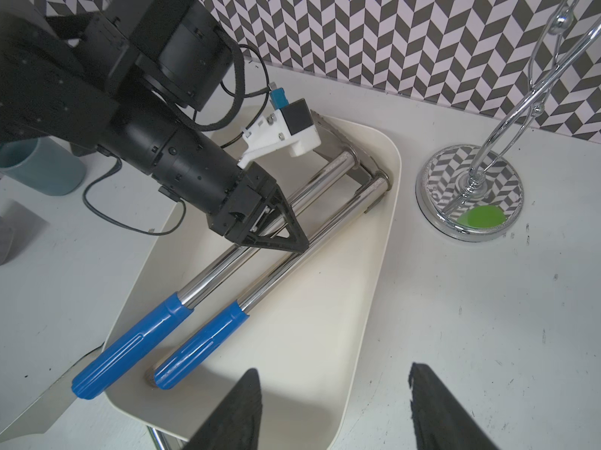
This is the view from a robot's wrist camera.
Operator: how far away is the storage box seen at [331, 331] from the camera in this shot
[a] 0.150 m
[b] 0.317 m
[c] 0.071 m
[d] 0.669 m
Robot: [b]
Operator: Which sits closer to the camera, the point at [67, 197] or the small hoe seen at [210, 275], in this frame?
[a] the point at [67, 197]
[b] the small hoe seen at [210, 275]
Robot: [b]
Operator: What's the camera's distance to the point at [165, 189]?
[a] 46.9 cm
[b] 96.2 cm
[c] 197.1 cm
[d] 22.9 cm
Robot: [d]
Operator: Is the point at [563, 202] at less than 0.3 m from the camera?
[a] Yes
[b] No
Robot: [b]
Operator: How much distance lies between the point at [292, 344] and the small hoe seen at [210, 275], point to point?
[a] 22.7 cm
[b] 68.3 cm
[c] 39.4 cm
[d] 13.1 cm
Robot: [d]
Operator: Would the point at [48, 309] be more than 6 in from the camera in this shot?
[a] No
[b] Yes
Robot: [b]
